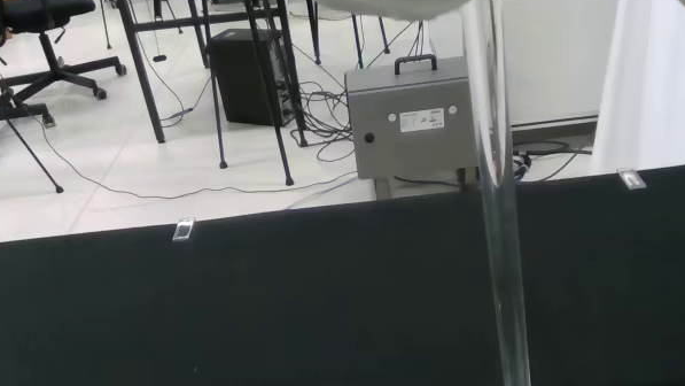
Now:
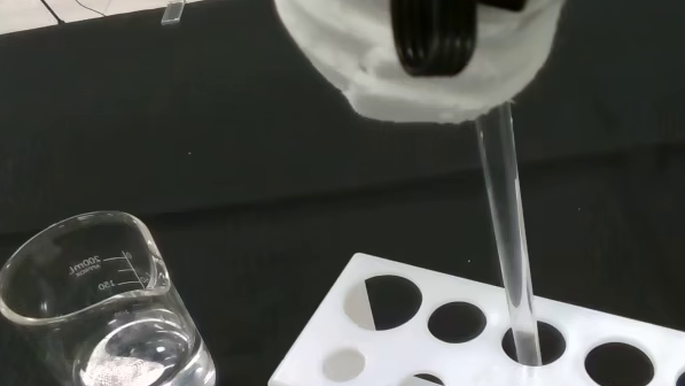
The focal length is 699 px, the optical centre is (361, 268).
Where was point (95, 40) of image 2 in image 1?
[112, 252]
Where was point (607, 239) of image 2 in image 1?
out of view
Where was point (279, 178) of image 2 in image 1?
out of view
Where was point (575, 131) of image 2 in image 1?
[534, 370]
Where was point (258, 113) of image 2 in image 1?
[258, 333]
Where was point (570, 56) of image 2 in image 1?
[529, 298]
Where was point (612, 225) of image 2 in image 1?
out of view
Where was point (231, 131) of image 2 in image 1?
[232, 350]
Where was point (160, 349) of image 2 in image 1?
out of view
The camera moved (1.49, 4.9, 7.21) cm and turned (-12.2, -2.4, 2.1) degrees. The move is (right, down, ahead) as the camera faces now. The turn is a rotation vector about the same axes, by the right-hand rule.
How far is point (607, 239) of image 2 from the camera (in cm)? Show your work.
Same point in image 1: out of view, so can't triangulate
Estimated depth ≈ 39.8 cm
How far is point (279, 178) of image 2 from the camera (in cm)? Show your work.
Same point in image 1: out of view, so can't triangulate
Estimated depth ≈ 48.5 cm
